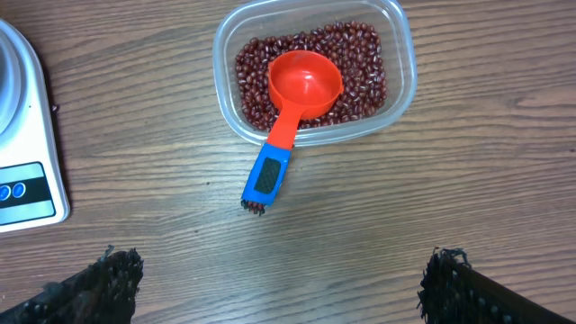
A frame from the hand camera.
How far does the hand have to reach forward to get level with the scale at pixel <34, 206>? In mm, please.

166 mm

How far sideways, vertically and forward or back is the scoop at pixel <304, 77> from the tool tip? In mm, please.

right 16 mm; up 28 mm; forward 211 mm

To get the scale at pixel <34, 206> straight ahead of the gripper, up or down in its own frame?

down

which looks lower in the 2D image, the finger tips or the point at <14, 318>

the point at <14, 318>

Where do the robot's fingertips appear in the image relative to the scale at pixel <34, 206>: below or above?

below

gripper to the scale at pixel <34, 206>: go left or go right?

left

